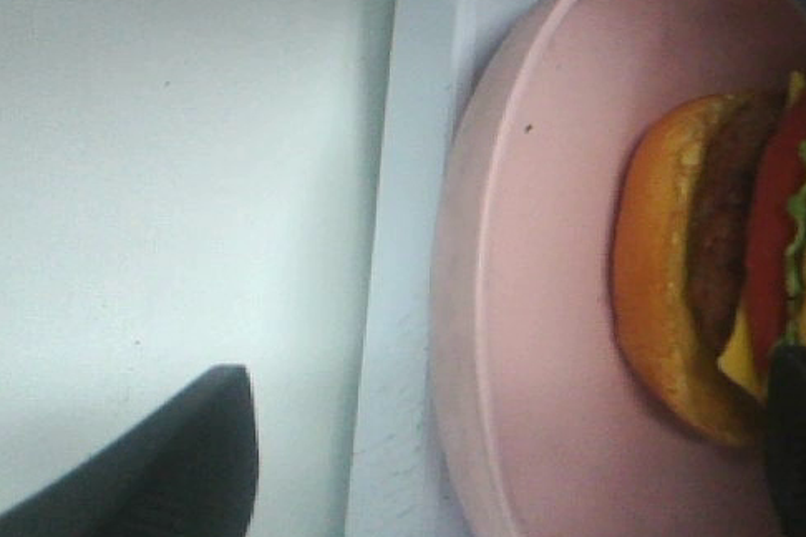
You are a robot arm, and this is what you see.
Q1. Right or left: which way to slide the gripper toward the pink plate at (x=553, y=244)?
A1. right

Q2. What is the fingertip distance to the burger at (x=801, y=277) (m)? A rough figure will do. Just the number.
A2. 0.11

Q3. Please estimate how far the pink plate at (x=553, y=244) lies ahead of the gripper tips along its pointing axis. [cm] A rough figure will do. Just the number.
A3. 11

